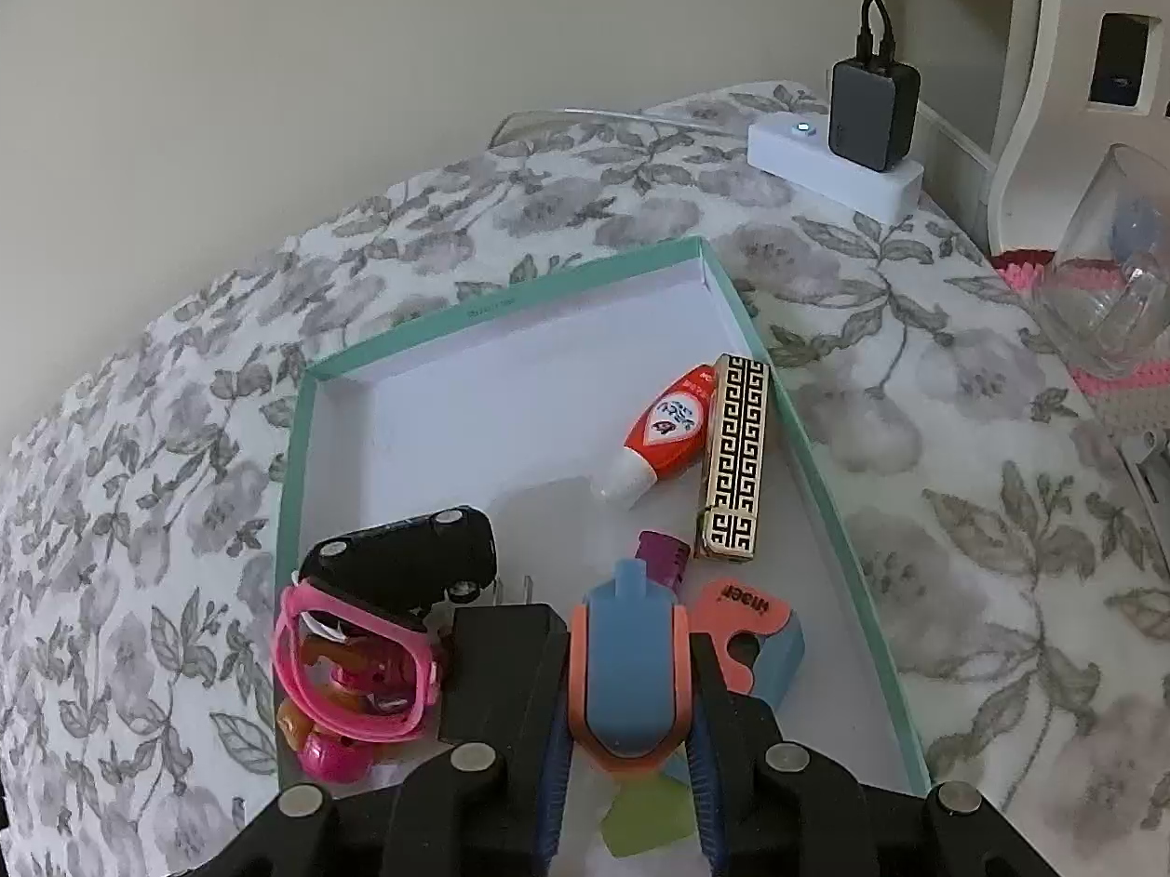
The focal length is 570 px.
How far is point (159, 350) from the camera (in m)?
0.41
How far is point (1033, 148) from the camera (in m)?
0.22
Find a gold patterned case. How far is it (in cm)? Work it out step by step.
Location: (738, 411)
Edges: (705, 454), (762, 461)
Apparent size = √((762 - 705)² + (461 - 454)²) = 57 px
Physical size ≈ 2.2 cm
Distance from the camera = focal length × physical size / apparent size = 570 × 2.2 / 57 = 22.0 cm
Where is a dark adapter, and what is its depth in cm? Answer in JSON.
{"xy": [872, 97], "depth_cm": 23.9}
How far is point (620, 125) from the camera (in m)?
0.40
